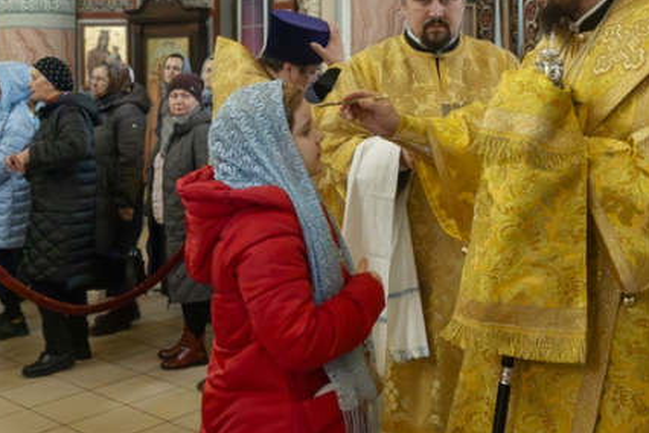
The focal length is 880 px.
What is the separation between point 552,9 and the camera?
208 cm

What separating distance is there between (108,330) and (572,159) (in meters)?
5.15

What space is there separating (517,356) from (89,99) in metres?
4.22

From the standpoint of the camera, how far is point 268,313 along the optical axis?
1792 millimetres

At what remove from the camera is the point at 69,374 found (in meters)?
5.47

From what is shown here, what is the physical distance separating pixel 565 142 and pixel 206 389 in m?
0.98

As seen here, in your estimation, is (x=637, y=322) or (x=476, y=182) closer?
(x=637, y=322)

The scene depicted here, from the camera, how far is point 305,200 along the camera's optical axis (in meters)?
1.94

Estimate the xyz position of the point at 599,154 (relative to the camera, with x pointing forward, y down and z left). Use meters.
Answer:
(1.86, -0.13, -0.59)

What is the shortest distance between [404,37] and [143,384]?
305cm

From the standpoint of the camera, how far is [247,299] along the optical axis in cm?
183

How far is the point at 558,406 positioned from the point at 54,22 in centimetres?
1002

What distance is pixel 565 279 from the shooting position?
1871 mm

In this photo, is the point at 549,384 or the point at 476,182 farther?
the point at 476,182

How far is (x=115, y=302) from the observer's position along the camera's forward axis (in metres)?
5.48

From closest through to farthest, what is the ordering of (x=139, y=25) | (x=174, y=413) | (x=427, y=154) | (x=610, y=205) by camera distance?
1. (x=610, y=205)
2. (x=427, y=154)
3. (x=174, y=413)
4. (x=139, y=25)

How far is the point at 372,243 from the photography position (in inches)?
102

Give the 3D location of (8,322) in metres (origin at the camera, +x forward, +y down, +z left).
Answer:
(6.39, 0.75, 2.24)

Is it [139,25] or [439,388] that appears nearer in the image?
[439,388]

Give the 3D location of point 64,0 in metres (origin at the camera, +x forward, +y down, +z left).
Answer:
(10.83, -2.62, 3.15)

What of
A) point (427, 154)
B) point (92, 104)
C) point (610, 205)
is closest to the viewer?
point (610, 205)

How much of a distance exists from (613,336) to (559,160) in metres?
0.41

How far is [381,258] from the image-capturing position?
2.59 meters
